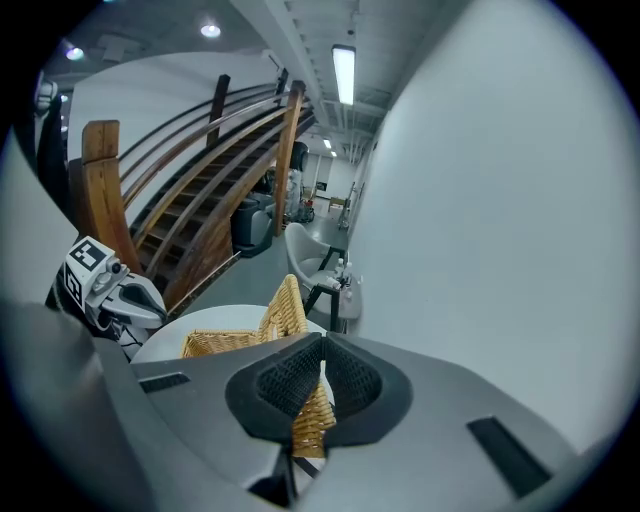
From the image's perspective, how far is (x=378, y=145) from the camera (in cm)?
194.6

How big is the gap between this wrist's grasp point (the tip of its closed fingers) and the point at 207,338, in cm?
21.7

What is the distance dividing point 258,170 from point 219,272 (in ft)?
4.192

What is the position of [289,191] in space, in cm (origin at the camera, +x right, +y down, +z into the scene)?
(-62.9, -125.8, 266.4)

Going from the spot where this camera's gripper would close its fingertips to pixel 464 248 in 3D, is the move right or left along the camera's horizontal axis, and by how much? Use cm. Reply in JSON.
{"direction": "right", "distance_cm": 33.9}

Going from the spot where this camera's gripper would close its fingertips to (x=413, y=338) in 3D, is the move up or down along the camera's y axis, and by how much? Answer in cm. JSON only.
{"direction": "down", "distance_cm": 17.8}

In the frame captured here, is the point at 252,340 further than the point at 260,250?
No

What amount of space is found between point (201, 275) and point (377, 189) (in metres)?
1.903

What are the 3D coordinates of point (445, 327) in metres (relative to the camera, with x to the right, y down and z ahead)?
(0.282, 0.159, 0.278)

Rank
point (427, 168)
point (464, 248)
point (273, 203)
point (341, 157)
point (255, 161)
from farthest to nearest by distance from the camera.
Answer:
1. point (341, 157)
2. point (273, 203)
3. point (255, 161)
4. point (427, 168)
5. point (464, 248)

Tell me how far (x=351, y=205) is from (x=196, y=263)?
133.50 inches

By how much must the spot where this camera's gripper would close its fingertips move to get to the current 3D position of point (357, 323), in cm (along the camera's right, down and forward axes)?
(23.3, 37.3, 84.1)

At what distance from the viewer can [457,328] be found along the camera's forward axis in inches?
9.59

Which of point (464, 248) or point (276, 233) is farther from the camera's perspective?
point (276, 233)

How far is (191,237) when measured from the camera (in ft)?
3.500

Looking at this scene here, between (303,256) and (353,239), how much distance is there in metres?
1.383

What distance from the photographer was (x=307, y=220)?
3.711 meters

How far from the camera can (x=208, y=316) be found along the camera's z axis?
0.313 metres

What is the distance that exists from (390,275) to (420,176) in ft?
1.555

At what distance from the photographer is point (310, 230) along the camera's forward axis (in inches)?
126.92

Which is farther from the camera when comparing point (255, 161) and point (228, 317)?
point (255, 161)

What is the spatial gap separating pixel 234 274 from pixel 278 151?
5.848ft

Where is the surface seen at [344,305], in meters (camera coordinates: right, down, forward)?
(0.124, 0.272, 0.861)

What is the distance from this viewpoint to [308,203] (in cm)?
381.6

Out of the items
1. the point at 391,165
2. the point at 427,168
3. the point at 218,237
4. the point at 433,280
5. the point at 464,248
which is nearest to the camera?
the point at 464,248

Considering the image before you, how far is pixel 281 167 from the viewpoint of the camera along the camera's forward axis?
1998 millimetres

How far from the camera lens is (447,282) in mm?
316
